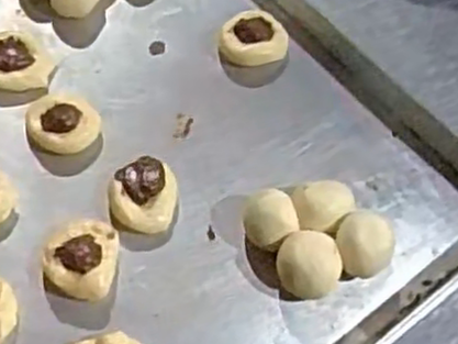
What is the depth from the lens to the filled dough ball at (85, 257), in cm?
53.6
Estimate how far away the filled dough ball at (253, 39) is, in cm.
64.9
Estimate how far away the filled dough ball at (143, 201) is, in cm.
56.4
